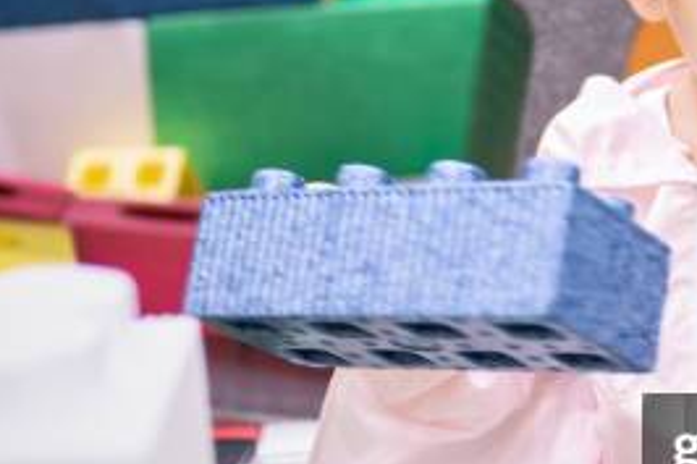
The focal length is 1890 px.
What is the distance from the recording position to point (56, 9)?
1.82m

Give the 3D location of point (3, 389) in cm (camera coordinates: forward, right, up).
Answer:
(59, -11, -5)

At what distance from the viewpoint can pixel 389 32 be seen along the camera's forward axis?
183 cm

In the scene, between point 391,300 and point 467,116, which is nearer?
point 391,300

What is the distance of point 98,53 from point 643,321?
116cm

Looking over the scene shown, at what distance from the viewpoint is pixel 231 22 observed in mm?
1821

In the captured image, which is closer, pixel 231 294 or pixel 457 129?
pixel 231 294

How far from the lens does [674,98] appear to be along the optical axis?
104 cm

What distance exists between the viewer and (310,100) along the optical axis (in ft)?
6.01

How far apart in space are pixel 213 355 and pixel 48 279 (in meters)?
0.88

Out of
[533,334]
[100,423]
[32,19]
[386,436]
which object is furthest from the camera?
[32,19]

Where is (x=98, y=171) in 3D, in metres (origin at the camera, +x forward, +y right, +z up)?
(1.74, -0.23, 0.05)

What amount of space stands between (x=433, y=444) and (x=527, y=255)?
345mm

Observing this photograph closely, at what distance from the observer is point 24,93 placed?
182 centimetres

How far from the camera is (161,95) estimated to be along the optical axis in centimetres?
183

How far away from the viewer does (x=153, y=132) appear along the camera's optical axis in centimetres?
184

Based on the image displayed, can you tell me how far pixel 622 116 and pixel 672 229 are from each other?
8cm

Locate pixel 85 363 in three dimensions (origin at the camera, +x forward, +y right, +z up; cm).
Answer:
(60, -8, -4)

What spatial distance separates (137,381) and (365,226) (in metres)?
0.13

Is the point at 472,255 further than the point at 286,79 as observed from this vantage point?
No

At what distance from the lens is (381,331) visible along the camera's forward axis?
75 centimetres

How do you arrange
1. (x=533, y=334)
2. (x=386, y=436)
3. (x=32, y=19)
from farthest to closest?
(x=32, y=19)
(x=386, y=436)
(x=533, y=334)

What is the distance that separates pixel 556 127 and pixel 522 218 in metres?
0.39
